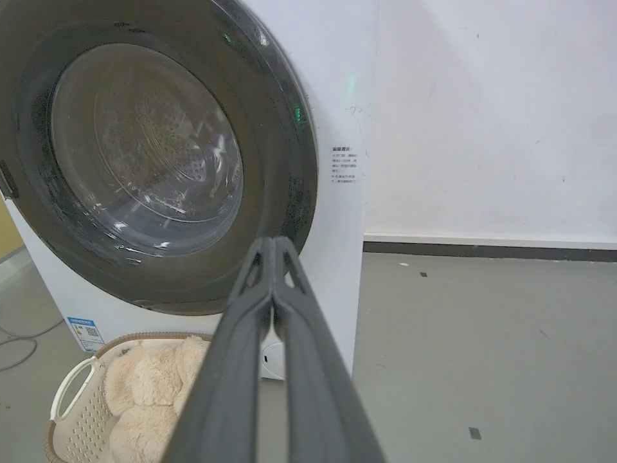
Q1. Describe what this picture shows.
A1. A grey gripper points toward a white front-loading machine with a round dark-rimmed door, with a pale basket holding something fluffy on the grey floor beside it.

Q2. Guess how far the white washing machine at <339, 96> is from the lens. Answer in a sentence.
A2. The camera is 35.8 centimetres from the white washing machine at <339, 96>.

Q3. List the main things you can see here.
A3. Washing machine, basket, fluffy item, gripper, wall, floor

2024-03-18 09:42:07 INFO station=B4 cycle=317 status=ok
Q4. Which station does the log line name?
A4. B4

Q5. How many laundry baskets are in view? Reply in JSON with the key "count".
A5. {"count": 1}

